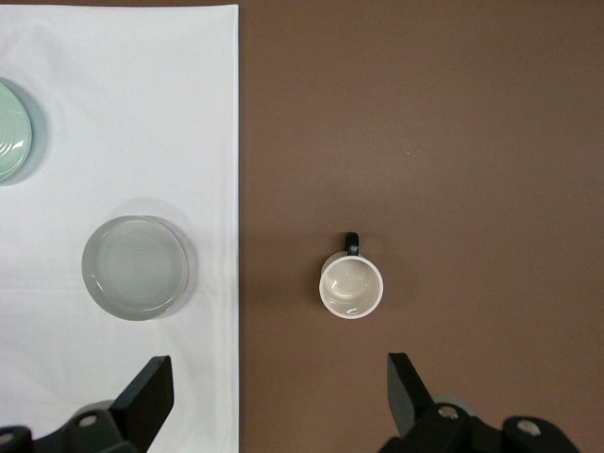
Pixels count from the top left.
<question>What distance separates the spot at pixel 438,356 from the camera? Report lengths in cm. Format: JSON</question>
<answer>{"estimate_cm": 63}</answer>
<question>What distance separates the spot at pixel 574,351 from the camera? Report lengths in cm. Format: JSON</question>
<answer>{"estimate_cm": 62}</answer>
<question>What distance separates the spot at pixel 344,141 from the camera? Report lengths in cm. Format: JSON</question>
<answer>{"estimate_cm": 60}</answer>
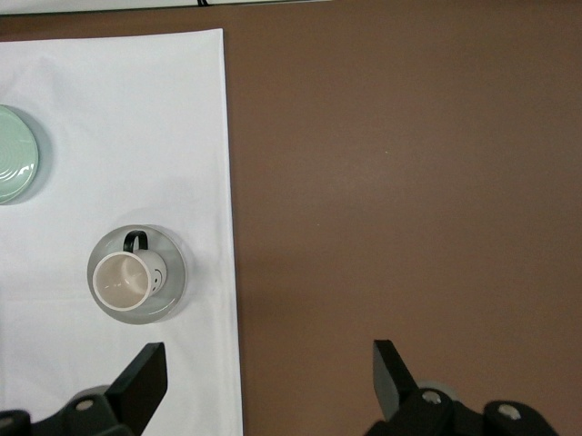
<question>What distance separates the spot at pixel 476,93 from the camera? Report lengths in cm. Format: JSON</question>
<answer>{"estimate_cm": 61}</answer>
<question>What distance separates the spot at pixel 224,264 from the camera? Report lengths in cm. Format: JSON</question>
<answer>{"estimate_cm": 64}</answer>
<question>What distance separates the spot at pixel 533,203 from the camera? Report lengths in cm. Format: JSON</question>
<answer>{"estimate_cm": 62}</answer>
